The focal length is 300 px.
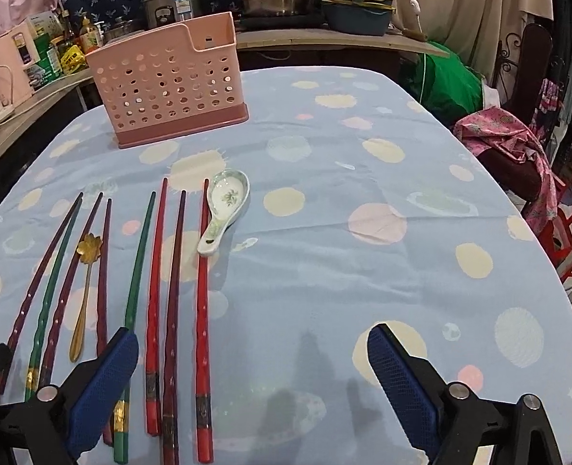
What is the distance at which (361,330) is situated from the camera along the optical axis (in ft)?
0.567

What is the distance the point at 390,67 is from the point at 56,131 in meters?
1.048

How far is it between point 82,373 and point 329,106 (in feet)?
1.340

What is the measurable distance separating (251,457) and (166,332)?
0.097 m

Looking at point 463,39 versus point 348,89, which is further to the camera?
point 463,39

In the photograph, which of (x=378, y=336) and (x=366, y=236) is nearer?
(x=378, y=336)

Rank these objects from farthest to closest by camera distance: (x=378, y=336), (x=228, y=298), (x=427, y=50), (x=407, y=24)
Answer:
(x=407, y=24)
(x=427, y=50)
(x=228, y=298)
(x=378, y=336)

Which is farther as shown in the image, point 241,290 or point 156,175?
point 156,175

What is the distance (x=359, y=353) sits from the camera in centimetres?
16.3

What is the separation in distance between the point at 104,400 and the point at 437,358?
0.175 meters

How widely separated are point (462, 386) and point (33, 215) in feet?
1.399

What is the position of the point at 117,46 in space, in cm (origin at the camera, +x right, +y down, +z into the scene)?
(-18.8, -22.3, 25.6)

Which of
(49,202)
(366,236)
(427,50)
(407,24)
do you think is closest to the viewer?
(366,236)

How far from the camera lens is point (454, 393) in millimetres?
67

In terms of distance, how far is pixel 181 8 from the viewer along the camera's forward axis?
77.3 centimetres

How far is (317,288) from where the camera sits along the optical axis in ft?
0.641

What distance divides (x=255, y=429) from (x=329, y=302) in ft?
0.299

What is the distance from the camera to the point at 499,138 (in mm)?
832

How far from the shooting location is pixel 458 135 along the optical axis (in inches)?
34.34

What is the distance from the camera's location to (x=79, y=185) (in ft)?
0.998

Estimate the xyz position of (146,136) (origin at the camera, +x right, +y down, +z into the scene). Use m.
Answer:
(-0.183, -0.131, 0.355)

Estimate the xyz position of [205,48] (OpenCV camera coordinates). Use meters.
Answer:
(-0.101, -0.250, 0.336)

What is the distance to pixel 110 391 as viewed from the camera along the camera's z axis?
7.5 centimetres
